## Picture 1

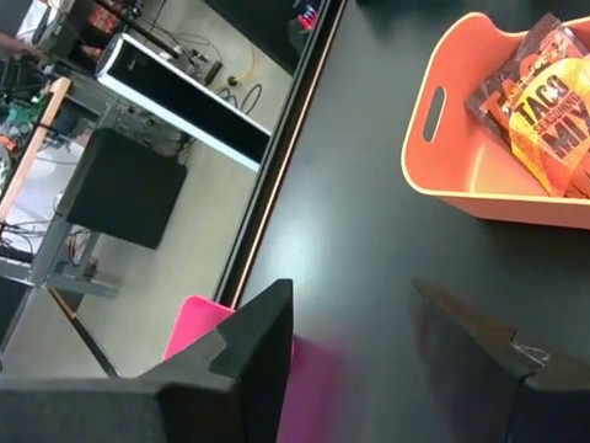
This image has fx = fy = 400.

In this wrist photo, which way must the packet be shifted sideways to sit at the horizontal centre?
left

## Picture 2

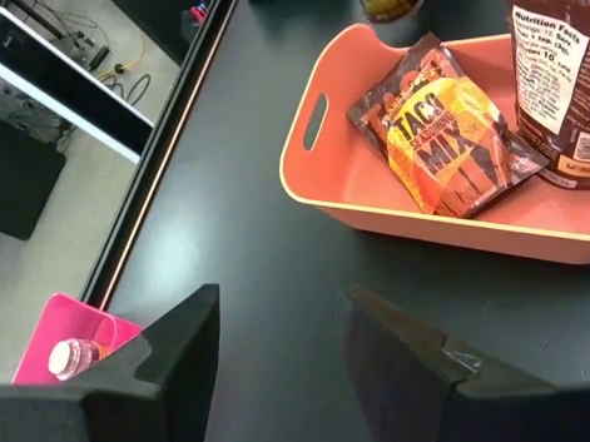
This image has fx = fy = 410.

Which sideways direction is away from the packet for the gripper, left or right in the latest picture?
left

